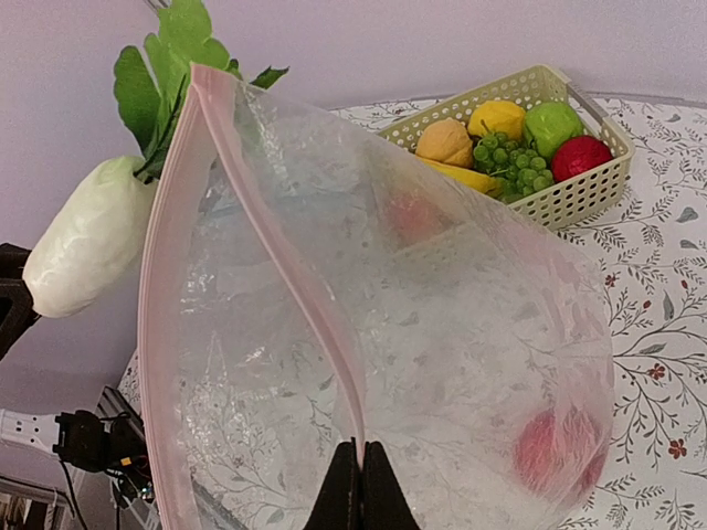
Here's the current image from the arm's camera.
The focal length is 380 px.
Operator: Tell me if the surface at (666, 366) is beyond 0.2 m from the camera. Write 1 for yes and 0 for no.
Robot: 1
